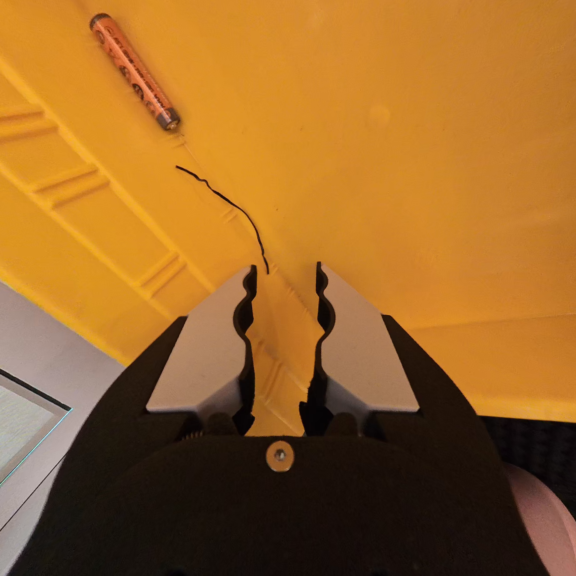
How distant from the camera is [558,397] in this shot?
0.108 metres

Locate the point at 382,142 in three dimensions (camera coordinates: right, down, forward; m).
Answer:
(0.041, -0.063, 0.105)

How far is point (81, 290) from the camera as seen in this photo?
0.093 meters

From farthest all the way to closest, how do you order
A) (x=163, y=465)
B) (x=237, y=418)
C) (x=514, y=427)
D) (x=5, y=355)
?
1. (x=5, y=355)
2. (x=514, y=427)
3. (x=237, y=418)
4. (x=163, y=465)

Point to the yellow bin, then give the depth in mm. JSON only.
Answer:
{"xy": [405, 156], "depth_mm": 105}

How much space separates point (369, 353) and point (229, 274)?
9.4cm

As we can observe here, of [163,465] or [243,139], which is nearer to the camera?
[163,465]

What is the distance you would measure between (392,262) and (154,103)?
0.484 ft

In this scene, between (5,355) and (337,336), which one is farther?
(5,355)

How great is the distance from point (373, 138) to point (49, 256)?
0.445ft

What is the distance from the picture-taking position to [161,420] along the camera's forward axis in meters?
0.060

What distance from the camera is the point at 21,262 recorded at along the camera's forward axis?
0.082m

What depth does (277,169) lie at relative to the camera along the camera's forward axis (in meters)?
0.127

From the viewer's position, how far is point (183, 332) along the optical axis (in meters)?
0.086

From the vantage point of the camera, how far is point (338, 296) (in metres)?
0.104

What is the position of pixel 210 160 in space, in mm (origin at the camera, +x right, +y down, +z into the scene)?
(-43, -72, 136)

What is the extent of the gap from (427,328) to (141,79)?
0.211m

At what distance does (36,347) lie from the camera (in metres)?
1.747

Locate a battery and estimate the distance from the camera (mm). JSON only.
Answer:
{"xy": [134, 71], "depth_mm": 110}
